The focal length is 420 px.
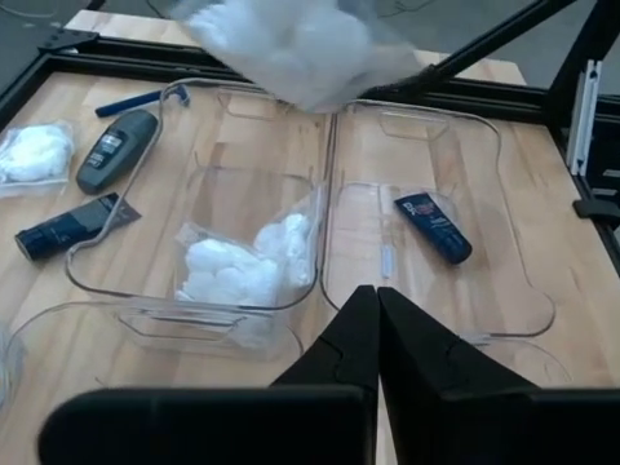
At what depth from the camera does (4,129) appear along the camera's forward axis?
523 mm

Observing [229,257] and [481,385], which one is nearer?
[481,385]

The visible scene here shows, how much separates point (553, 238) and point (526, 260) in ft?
0.186

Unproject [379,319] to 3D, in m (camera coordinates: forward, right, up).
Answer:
(0.084, 0.014, -0.018)

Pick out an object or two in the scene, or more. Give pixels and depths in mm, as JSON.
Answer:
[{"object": "grey stick", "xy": [116, 147], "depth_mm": 469}, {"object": "razor", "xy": [137, 100], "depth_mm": 561}, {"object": "packet", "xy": [25, 154], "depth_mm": 465}, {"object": "dark blue tube", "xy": [434, 226], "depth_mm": 441}]

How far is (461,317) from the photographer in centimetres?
39.6

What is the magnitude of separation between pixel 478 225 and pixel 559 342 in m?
0.153

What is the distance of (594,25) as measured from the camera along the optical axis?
0.502 meters

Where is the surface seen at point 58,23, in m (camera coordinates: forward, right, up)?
(2.346, -1.351, 1.126)

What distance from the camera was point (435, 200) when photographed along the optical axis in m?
0.493

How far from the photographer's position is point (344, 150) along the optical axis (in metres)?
0.544

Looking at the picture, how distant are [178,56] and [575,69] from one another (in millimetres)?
564

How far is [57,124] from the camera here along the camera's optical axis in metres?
0.490

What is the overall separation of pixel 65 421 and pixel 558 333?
17.68 inches

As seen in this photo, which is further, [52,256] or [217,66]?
[217,66]

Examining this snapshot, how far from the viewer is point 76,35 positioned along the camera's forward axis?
0.636 metres

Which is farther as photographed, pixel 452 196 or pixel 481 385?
pixel 452 196

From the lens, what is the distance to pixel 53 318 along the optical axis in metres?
0.373
